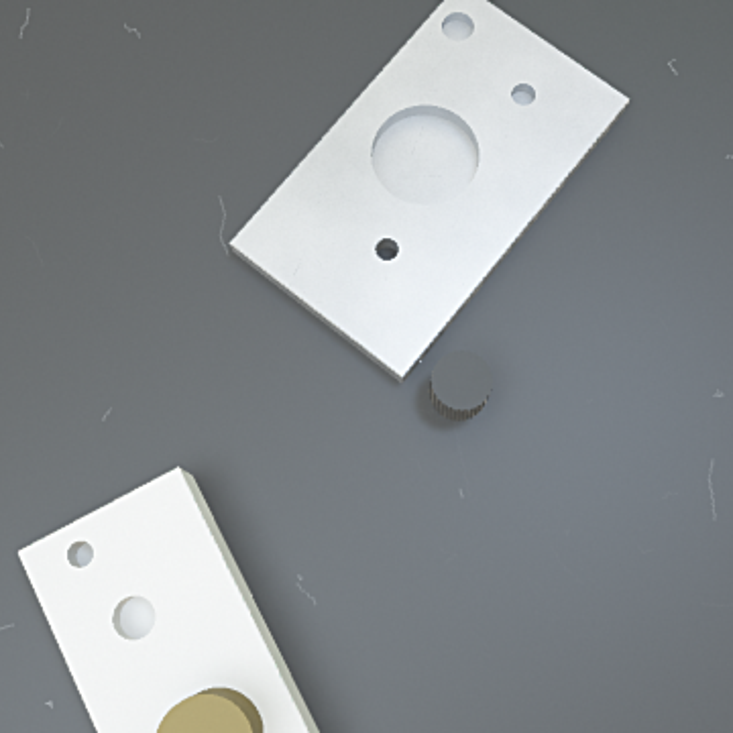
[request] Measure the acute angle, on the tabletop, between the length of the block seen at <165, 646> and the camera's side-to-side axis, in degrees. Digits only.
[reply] 62
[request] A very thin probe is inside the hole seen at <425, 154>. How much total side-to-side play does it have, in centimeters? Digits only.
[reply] 4
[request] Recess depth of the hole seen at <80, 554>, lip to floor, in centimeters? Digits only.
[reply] 1
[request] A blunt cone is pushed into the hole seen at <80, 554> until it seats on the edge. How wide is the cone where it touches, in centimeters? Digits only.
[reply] 1
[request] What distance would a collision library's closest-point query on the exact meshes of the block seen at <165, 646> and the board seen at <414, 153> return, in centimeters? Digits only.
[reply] 7
